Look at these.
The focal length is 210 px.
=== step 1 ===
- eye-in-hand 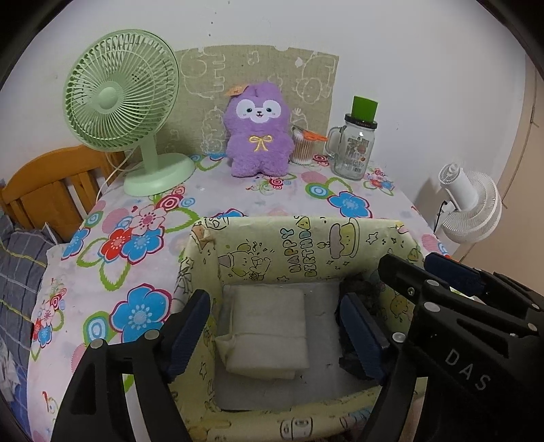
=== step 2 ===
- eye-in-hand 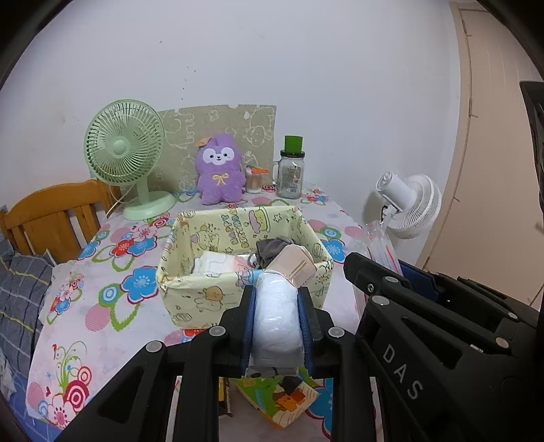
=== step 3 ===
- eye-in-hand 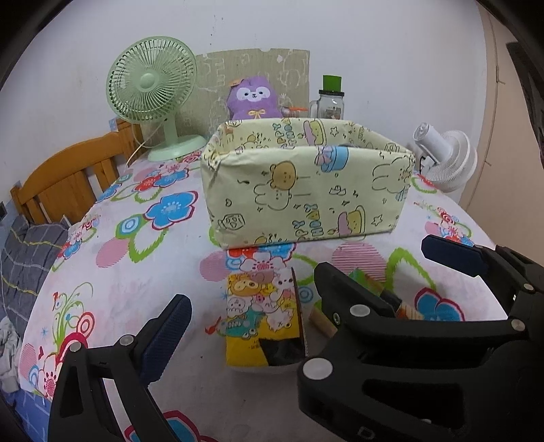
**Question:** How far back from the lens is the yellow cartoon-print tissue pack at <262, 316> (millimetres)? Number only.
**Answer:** 126

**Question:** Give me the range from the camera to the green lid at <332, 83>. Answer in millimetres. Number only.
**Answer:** 426

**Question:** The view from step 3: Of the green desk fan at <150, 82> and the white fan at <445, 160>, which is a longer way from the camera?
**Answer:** white fan

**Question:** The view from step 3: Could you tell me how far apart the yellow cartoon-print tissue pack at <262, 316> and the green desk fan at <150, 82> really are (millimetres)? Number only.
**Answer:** 469

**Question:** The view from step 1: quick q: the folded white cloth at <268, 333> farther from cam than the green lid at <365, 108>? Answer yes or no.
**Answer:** No.

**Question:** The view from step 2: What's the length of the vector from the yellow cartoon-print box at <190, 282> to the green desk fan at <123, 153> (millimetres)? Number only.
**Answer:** 379

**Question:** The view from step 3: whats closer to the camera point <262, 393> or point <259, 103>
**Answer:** point <262, 393>

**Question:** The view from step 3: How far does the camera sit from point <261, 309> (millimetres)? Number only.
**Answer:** 130

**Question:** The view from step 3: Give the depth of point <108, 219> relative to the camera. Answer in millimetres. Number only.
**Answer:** 261

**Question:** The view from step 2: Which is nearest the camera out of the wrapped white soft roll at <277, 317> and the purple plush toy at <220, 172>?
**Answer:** wrapped white soft roll

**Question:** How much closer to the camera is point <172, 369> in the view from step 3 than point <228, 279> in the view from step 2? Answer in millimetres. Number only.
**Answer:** 82

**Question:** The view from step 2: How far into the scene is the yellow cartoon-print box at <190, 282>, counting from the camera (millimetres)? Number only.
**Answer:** 189

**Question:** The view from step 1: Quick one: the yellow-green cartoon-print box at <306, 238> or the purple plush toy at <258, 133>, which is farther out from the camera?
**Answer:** purple plush toy

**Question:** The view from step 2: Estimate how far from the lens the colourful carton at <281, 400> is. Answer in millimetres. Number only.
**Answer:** 155

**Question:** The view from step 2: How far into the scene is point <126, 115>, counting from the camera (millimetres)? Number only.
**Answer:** 315

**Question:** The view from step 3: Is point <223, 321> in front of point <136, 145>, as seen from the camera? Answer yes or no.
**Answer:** Yes.

